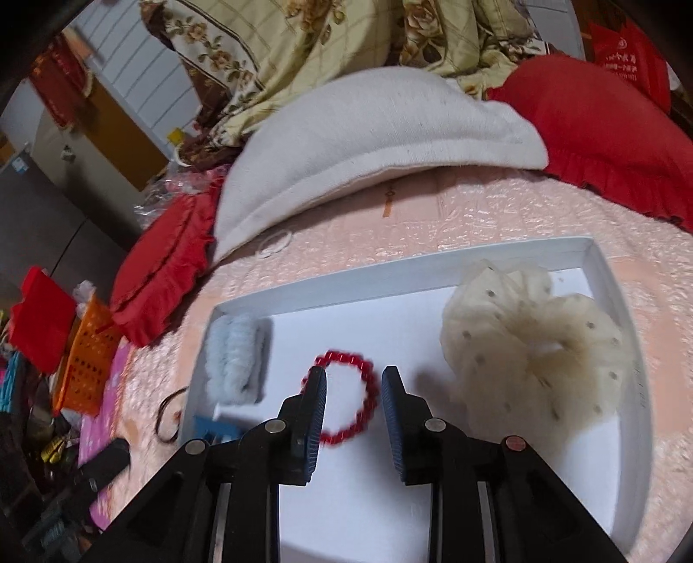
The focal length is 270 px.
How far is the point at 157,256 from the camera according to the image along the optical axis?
0.310 meters

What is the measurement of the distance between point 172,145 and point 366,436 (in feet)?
4.229

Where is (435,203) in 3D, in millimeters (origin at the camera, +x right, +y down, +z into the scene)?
(83, -100, 235)

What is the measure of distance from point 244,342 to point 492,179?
10.73 inches

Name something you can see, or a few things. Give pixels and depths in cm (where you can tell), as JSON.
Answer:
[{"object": "cream dotted scrunchie", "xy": [532, 338], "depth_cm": 11.6}, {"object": "red bead bracelet", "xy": [346, 399]}]

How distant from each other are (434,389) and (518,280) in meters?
0.084

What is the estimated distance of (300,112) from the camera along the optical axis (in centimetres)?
25.2

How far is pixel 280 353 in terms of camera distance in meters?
0.222

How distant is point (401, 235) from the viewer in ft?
0.761

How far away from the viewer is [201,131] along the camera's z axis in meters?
0.687

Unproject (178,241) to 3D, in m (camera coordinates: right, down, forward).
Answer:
(-0.236, -0.091, 0.308)

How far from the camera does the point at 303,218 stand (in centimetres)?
31.5

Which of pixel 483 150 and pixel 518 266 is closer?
pixel 518 266

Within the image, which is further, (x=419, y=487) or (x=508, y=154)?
(x=508, y=154)

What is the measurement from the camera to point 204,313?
29.3 cm

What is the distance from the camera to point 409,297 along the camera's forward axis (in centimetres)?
19.6

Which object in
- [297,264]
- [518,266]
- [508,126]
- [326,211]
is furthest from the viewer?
[326,211]

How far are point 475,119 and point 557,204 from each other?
4.14 inches
